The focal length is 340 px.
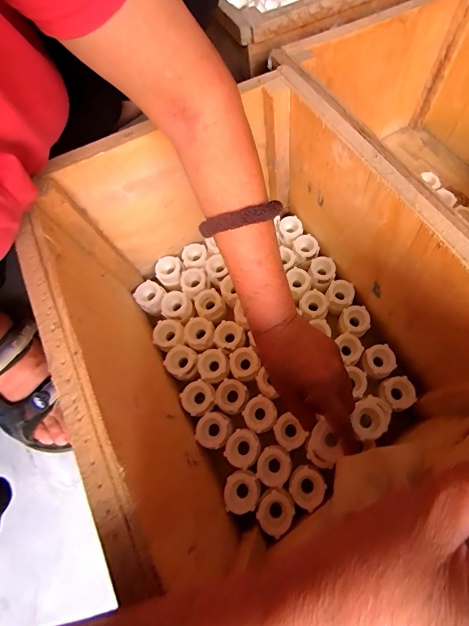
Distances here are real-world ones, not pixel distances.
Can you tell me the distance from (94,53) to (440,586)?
319 mm

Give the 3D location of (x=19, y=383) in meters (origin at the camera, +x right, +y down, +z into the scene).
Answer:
(-0.253, 0.073, 0.472)

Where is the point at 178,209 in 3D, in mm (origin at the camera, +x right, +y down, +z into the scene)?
(-71, -141, 439)

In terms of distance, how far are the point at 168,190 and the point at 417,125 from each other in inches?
20.78

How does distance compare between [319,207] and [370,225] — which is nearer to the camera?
[370,225]

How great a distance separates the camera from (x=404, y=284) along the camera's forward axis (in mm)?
329

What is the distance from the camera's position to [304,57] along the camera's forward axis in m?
0.34

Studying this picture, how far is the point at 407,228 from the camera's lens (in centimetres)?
27.0

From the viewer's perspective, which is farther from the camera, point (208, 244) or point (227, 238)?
point (208, 244)

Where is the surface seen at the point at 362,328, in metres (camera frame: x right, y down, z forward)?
(0.173, 0.016, 0.442)

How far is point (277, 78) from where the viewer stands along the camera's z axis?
321mm

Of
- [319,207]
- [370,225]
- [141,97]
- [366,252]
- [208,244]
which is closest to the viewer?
[141,97]

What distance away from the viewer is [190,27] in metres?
0.21

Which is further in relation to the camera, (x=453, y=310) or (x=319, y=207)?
(x=319, y=207)

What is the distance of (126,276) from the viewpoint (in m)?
0.48

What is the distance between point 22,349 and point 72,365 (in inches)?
10.18

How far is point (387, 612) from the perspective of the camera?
14.4 centimetres

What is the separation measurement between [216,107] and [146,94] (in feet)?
0.17

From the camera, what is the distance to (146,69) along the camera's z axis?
0.20 m

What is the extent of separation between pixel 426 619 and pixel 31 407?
45.0cm

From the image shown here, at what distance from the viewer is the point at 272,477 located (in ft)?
1.39

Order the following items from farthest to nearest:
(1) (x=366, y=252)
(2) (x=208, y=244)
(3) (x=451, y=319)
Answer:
(2) (x=208, y=244) > (1) (x=366, y=252) > (3) (x=451, y=319)

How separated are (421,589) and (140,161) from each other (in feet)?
1.22
